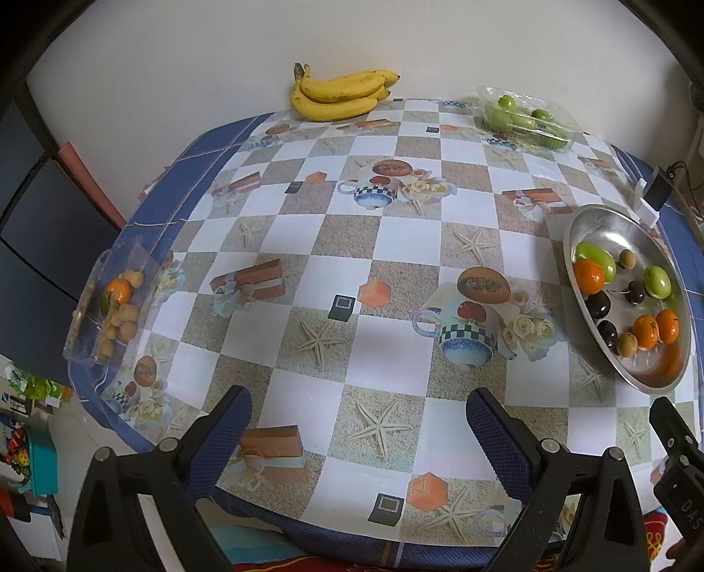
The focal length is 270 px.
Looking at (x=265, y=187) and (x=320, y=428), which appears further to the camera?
(x=265, y=187)

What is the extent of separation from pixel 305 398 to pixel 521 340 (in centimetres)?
19.5

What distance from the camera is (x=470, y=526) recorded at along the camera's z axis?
0.140 m

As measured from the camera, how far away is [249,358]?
240mm

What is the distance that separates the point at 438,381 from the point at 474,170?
0.928 feet

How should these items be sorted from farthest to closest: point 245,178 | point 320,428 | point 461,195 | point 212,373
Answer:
point 245,178 > point 461,195 > point 212,373 > point 320,428

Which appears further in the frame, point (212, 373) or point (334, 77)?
point (334, 77)

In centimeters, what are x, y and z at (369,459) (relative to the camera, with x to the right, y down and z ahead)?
(1.0, 11.4, 18.5)

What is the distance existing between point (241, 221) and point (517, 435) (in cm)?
37.1

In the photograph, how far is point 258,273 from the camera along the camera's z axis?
0.284 metres

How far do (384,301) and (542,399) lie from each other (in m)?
0.169

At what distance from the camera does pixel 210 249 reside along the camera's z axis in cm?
31.8

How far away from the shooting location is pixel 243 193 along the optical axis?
359 millimetres

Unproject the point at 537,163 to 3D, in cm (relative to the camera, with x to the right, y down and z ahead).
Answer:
(27.8, -22.6, 30.3)

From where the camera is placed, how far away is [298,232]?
0.300 m

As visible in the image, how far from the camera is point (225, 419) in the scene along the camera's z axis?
82 millimetres

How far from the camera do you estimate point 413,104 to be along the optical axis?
0.421 m

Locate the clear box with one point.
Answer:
(110, 304)
